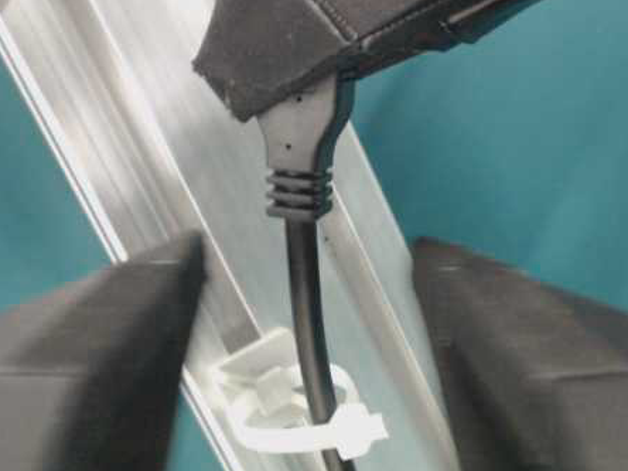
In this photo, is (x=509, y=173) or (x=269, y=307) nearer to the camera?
(x=269, y=307)

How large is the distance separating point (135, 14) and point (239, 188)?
4.0 centimetres

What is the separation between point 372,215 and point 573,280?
86 millimetres

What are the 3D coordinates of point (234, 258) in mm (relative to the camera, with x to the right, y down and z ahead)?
(-17, 5, 191)

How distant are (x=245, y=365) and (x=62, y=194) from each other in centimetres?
6.1

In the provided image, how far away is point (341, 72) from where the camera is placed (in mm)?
145

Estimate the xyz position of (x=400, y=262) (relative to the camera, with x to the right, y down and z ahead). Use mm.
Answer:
(19, 6, 200)

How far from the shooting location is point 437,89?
23.6 centimetres

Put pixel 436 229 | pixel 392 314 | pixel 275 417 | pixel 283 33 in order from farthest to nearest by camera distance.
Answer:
pixel 436 229 > pixel 392 314 > pixel 275 417 > pixel 283 33

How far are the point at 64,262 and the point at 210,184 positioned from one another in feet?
0.15

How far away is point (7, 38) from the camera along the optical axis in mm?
174

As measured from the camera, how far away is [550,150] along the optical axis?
0.25m

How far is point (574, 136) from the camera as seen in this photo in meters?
0.25

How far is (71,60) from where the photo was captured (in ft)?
0.59

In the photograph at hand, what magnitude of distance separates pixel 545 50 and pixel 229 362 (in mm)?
123

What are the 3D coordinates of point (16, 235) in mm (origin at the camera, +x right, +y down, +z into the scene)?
(-67, 0, 206)

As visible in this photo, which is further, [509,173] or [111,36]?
[509,173]

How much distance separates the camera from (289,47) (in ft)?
0.47

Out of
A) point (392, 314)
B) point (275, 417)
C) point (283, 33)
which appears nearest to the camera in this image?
point (283, 33)

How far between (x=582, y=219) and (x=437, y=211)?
0.147 feet

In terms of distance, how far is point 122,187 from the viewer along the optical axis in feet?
0.60

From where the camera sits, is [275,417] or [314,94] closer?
[314,94]

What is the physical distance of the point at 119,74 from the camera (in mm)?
182
